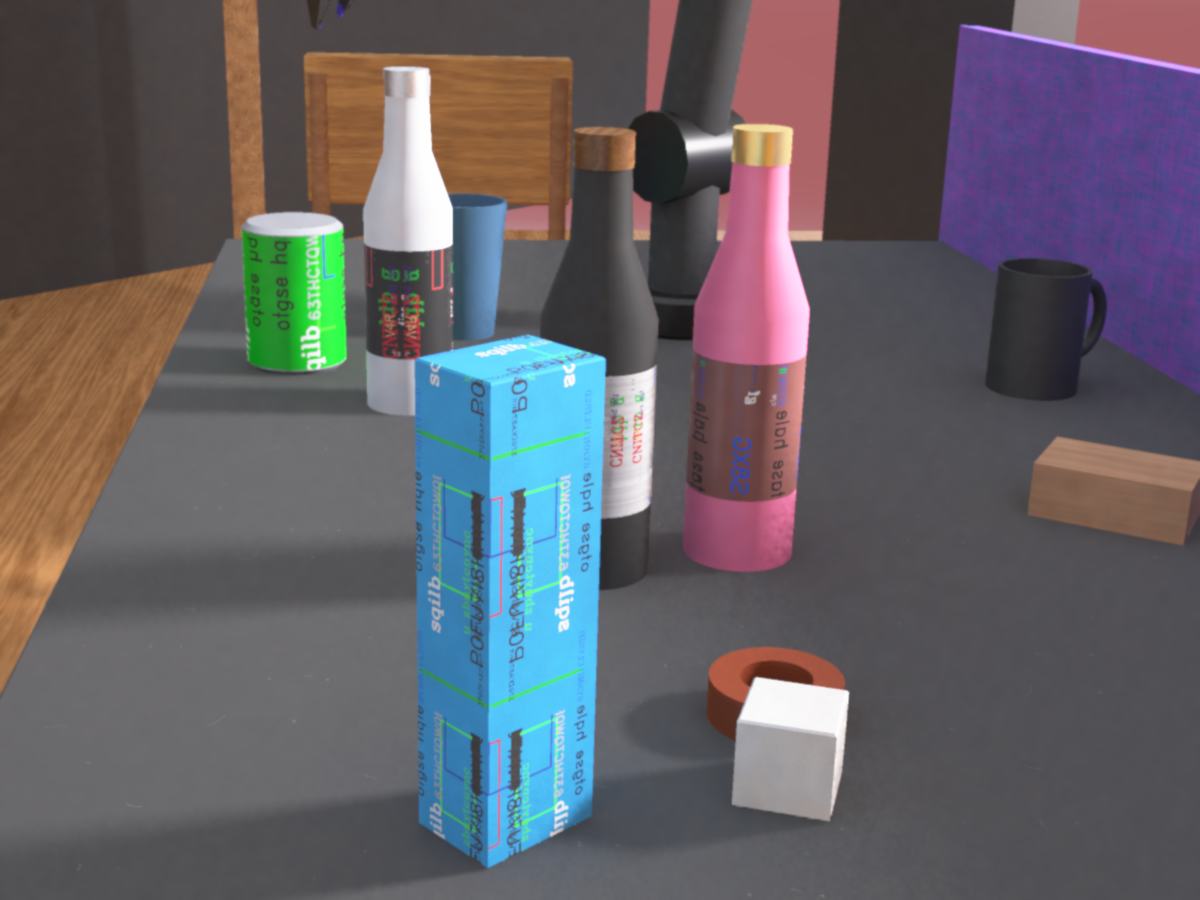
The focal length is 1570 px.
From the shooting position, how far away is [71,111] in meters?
4.423

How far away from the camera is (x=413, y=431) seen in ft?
3.442

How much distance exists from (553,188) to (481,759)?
204.4cm

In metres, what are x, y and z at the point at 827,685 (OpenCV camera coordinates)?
(0.098, 0.102, 0.675)

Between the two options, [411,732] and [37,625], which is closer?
[411,732]

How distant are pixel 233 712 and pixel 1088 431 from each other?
662 mm

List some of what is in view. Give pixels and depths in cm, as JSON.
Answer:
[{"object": "can", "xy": [294, 293], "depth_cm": 114.3}, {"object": "cup", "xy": [476, 263], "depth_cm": 125.2}]

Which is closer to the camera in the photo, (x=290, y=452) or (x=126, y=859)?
(x=126, y=859)

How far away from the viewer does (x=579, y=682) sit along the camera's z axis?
1.903 ft

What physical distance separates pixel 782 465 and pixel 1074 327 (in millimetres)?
419

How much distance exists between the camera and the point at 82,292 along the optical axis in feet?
14.764

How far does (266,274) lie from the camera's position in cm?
114.1

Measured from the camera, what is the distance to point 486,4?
220.85 inches

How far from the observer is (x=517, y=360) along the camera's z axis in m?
0.538

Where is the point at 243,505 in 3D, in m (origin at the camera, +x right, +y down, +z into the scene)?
(-0.207, 0.032, 0.911)

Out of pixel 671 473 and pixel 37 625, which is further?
pixel 671 473

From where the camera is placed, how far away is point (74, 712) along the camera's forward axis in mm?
672

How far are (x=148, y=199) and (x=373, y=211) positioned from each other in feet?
12.729
